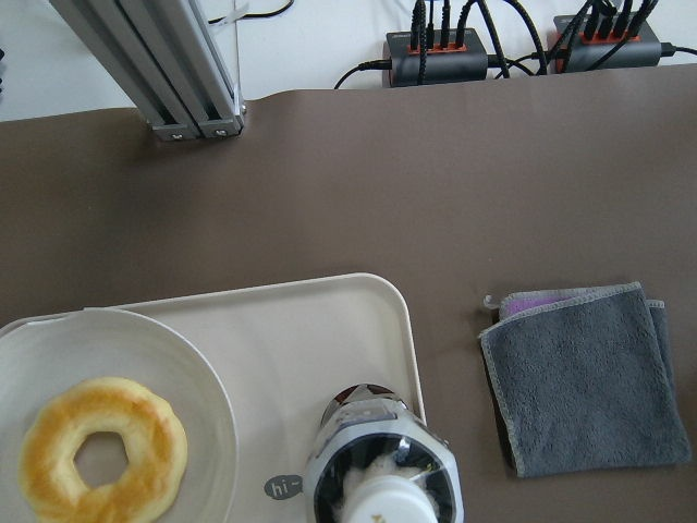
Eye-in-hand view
- depth of the point at [284, 507]
- 34.9 cm
- I want to know how far the point at [233, 415] is from the camera.
- 35.8 cm
- distance from camera to the point at [60, 74]?
- 52.4 cm
- What's the range from the camera to the point at [475, 193]?
- 39.2 cm
